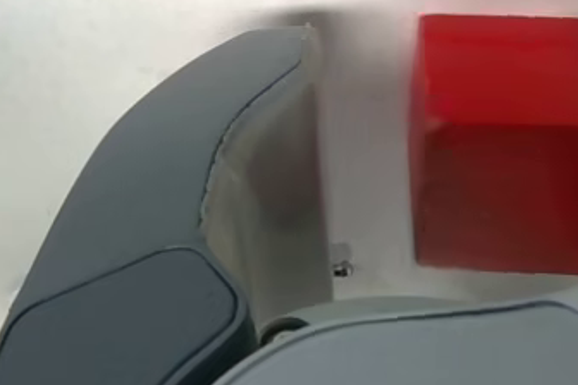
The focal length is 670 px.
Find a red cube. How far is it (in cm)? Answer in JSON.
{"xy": [527, 103], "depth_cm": 11.4}
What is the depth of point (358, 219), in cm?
18.9
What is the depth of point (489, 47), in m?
0.13
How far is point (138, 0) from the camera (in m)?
0.15
